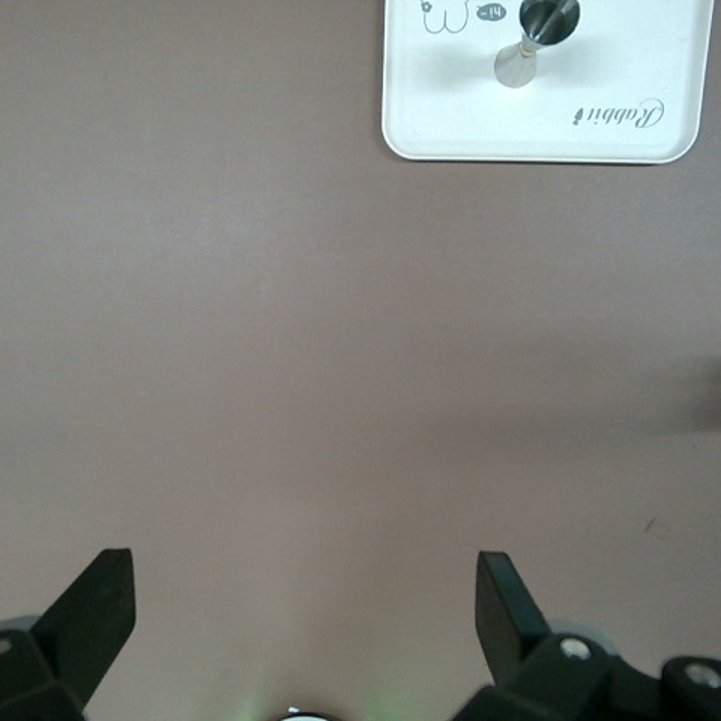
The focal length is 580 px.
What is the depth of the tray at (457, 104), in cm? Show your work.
Real size ≈ 31.3 cm
Edge pixels: (382, 82), (703, 82)
Size in the image = 703 − 382 = 321 px
Depth = focal length × real size ÷ size in the image = 580 × 31.3 ÷ 321 = 56.6 cm
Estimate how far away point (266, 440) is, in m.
0.64
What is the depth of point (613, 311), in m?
0.60
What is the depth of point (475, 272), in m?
0.60
